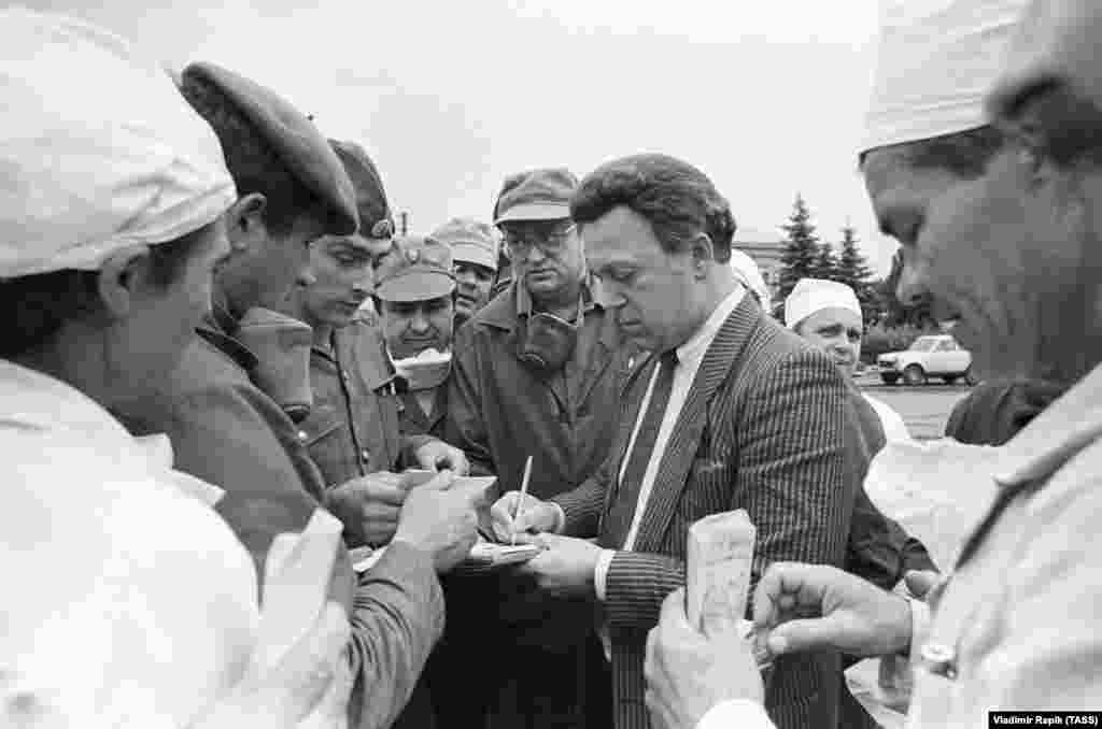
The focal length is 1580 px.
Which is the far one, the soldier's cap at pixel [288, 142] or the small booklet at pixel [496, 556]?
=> The small booklet
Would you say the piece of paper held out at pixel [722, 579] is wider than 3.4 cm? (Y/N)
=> Y
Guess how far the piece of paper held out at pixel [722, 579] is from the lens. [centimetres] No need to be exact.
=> 158 cm
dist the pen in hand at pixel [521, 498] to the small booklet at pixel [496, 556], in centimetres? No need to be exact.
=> 20 cm
